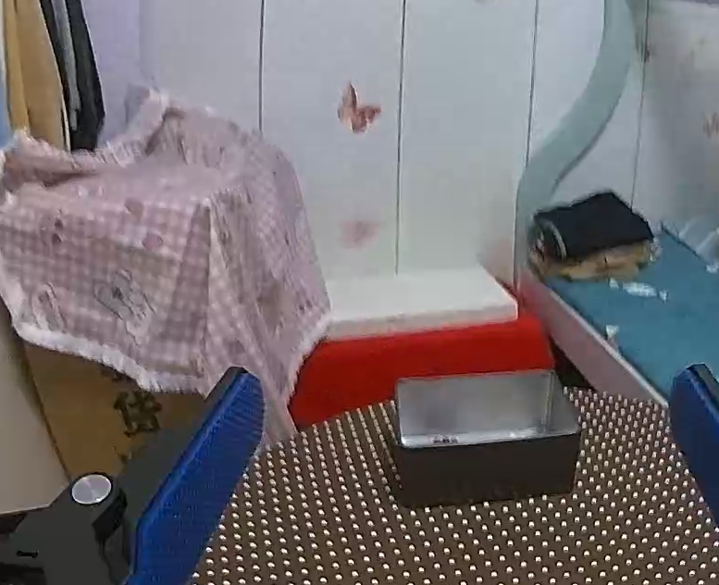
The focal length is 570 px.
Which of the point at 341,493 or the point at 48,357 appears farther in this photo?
the point at 48,357

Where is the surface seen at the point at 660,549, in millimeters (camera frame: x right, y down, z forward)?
(215, 205, 362)

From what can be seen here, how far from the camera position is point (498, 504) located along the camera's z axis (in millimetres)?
440

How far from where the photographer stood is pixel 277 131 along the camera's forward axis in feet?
5.169

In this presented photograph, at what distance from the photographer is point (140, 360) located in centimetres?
90.3

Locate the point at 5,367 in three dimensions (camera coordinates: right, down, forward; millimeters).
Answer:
(-659, 156, 905)

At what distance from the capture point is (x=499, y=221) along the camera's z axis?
5.752 feet

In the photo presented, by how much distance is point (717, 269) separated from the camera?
4.956 ft

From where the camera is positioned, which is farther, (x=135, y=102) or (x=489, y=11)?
(x=489, y=11)

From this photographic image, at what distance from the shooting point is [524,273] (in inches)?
68.72

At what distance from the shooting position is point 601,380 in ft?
4.212

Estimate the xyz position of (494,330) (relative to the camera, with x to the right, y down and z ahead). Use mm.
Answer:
(355, 105, 1490)

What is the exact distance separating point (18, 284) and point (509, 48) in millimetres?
1422

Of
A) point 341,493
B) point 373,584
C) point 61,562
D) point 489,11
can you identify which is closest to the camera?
point 61,562

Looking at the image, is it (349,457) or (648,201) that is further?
(648,201)

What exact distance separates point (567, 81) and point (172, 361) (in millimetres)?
1389

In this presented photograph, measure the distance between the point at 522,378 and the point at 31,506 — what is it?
3.138ft

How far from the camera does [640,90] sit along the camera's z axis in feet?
5.286

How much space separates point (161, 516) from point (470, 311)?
145.3cm

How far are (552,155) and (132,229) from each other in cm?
128.3

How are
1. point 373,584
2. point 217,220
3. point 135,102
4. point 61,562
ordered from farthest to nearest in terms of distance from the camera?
point 135,102 → point 217,220 → point 373,584 → point 61,562

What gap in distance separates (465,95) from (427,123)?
0.142 m

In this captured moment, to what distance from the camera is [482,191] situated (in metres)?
1.709
